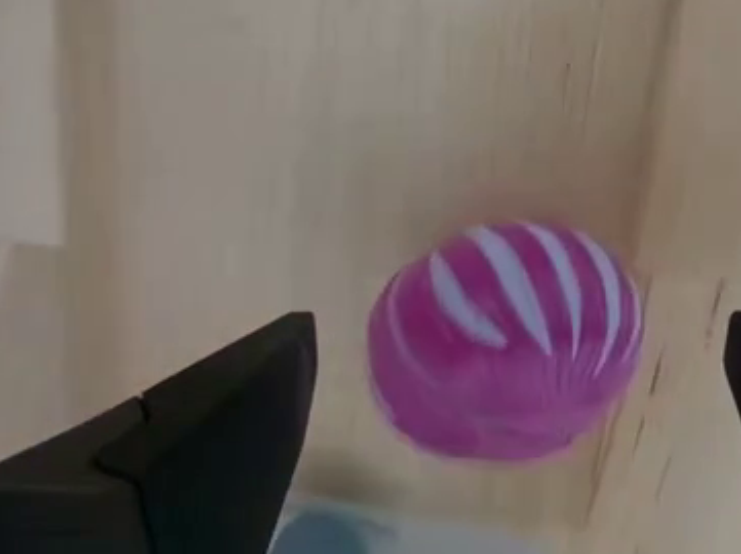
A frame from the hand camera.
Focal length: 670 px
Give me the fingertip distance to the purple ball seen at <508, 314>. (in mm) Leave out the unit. 6
